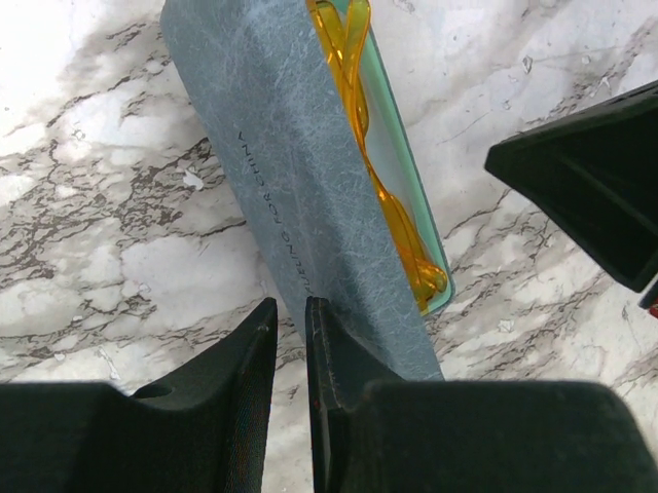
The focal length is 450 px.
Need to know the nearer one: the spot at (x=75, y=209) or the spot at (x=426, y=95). The closer one is the spot at (x=75, y=209).
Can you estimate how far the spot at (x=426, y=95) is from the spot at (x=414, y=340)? Close to 13.4 cm.
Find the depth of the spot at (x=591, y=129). Depth: 15.7 cm.
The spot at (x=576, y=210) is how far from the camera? Depth: 17.4 cm.
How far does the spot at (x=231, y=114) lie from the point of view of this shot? Around 14.2 cm.
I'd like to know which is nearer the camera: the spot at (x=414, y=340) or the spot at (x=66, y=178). It's the spot at (x=414, y=340).
